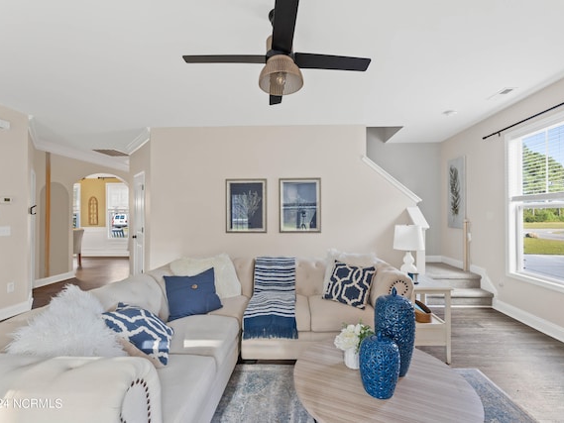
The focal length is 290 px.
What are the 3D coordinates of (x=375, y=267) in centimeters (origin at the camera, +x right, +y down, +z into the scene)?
(93, 56, 284)

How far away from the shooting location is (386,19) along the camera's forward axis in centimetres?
199

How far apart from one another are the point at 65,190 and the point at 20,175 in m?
2.38

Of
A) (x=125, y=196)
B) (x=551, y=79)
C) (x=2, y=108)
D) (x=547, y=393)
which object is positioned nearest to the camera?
(x=547, y=393)

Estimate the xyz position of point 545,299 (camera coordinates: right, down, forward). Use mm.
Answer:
(2841, 950, 3024)

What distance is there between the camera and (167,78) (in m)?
2.87

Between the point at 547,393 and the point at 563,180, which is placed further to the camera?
the point at 563,180

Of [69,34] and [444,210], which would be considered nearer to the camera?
[69,34]

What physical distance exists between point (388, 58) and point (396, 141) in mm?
3134

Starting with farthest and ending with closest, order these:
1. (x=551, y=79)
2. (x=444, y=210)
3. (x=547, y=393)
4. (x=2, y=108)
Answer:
(x=444, y=210), (x=2, y=108), (x=551, y=79), (x=547, y=393)

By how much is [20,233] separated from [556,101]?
259 inches

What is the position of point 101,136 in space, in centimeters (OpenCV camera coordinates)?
(-298, -125, 487)

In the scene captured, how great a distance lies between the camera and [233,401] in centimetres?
202

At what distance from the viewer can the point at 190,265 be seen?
2.82 metres

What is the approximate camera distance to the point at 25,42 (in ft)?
7.54

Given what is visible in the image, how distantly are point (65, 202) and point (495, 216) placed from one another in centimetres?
773

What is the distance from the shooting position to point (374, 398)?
1.36 m

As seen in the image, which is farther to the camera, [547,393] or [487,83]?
[487,83]

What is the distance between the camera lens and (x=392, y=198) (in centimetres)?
422

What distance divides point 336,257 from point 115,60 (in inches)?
109

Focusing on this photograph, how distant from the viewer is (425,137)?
198 inches

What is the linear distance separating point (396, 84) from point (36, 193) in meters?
6.18

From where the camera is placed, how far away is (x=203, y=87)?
9.99 feet
